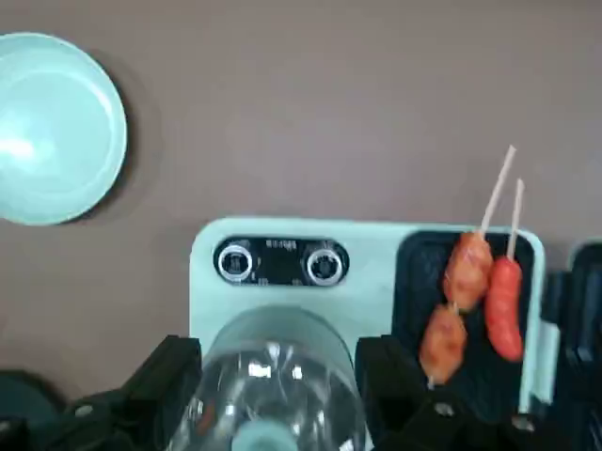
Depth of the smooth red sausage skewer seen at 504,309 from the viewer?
It's 34.0cm away.
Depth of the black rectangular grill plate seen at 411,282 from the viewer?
It's 36.3cm away.
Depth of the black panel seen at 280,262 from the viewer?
It's 36.1cm away.
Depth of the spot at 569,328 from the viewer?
It's 33.2cm away.
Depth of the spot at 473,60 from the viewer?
It's 39.3cm away.
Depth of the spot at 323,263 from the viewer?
It's 34.0cm away.
